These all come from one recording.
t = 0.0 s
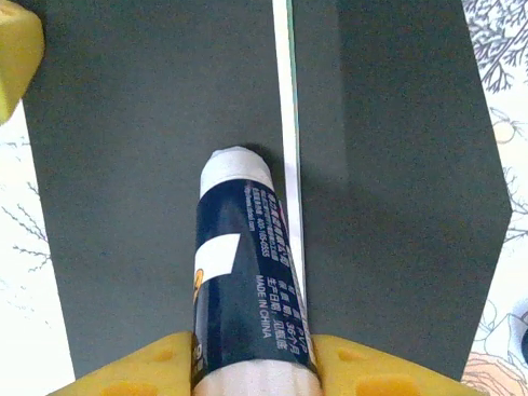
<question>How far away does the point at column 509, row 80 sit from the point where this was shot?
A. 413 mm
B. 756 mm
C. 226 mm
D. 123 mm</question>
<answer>D</answer>
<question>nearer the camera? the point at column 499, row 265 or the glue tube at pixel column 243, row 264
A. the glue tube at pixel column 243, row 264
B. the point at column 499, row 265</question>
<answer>A</answer>
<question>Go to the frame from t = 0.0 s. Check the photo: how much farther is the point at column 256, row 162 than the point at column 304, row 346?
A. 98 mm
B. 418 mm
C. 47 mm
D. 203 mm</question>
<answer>C</answer>
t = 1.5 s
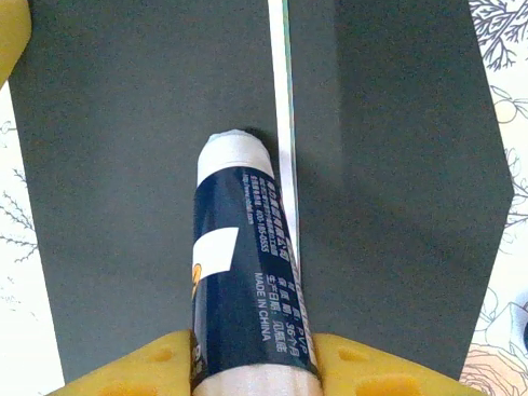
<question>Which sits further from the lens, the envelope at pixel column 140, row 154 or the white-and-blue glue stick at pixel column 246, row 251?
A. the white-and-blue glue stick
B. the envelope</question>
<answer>B</answer>
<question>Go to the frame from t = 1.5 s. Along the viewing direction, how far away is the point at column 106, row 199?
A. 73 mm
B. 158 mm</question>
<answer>B</answer>
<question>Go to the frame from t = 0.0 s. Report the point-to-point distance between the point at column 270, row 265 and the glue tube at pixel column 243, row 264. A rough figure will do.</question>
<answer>6 mm</answer>
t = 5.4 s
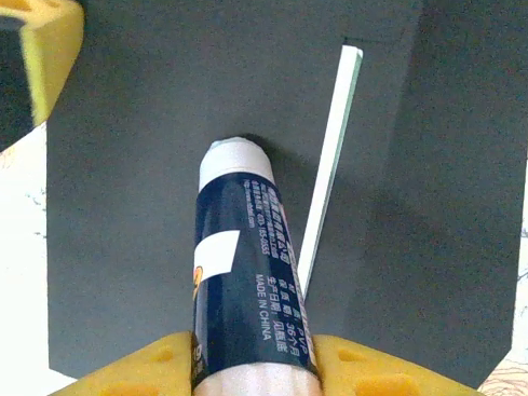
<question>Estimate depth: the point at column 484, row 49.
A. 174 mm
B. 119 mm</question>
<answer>B</answer>
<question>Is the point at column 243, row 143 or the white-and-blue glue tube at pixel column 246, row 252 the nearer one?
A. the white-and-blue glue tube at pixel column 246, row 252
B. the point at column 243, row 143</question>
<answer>A</answer>
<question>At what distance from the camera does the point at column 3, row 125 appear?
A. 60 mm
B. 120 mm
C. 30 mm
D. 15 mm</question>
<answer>B</answer>
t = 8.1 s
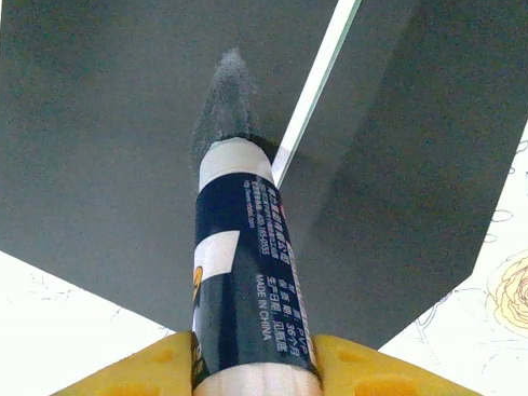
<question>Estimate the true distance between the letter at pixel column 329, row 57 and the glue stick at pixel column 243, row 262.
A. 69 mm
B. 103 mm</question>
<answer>A</answer>
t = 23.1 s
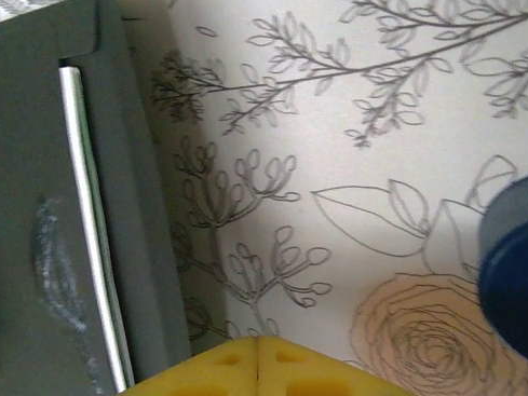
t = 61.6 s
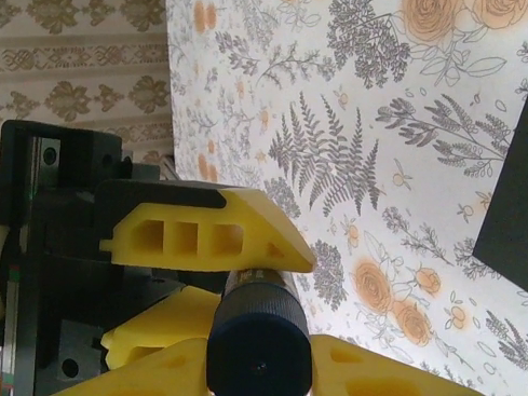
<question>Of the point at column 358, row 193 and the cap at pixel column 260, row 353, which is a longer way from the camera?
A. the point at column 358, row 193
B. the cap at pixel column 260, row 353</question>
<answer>A</answer>
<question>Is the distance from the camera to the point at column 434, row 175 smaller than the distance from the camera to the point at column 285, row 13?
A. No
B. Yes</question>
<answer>B</answer>
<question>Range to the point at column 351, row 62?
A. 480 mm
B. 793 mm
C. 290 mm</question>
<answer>C</answer>
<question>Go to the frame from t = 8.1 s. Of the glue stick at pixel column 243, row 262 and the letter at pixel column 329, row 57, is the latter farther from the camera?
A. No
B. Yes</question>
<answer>B</answer>
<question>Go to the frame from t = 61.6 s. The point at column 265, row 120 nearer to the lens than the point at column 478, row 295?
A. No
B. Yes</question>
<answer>A</answer>
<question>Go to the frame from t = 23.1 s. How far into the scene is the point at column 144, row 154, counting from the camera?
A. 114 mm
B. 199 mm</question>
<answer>A</answer>
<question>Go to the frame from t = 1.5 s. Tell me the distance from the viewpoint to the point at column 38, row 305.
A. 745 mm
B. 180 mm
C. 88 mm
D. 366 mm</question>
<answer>B</answer>
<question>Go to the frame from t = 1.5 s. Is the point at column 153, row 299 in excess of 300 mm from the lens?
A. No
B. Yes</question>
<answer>A</answer>
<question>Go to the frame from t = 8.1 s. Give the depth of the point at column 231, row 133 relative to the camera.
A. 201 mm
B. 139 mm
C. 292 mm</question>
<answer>B</answer>
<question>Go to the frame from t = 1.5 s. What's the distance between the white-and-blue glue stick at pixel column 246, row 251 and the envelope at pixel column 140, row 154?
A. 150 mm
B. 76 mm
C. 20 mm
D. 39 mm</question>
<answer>B</answer>
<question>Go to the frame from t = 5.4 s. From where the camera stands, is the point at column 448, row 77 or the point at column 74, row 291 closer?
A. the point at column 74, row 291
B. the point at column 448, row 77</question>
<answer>B</answer>
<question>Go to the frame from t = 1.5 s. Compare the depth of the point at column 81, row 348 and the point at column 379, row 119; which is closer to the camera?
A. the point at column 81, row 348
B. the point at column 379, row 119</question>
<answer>B</answer>
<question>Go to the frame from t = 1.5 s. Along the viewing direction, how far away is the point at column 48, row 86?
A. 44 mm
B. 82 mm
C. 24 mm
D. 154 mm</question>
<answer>D</answer>
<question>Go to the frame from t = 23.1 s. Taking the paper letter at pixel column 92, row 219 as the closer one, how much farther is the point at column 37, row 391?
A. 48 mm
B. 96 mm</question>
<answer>A</answer>
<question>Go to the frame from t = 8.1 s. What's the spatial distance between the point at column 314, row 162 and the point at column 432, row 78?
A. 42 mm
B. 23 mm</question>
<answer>A</answer>
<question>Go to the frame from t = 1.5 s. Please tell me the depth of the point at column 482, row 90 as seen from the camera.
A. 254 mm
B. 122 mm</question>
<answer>B</answer>
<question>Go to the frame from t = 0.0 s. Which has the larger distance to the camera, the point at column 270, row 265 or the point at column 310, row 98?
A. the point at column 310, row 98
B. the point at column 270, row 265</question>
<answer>A</answer>
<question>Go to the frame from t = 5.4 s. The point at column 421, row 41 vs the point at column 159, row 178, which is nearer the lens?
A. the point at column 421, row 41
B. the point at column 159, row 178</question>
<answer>A</answer>
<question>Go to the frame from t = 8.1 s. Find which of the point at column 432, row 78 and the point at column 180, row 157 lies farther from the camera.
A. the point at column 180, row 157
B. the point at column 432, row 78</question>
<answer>A</answer>
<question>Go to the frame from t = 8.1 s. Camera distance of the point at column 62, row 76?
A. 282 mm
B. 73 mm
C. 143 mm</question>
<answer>C</answer>
